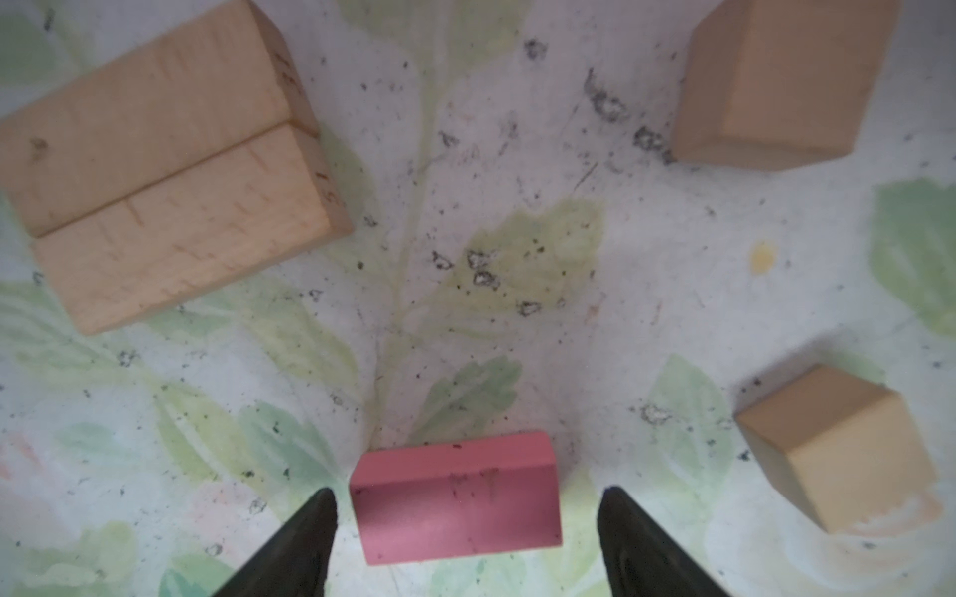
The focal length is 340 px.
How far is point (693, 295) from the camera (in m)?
0.097
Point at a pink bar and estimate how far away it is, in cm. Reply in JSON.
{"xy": [455, 501], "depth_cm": 9.5}
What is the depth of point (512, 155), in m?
0.090
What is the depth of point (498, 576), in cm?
12.0
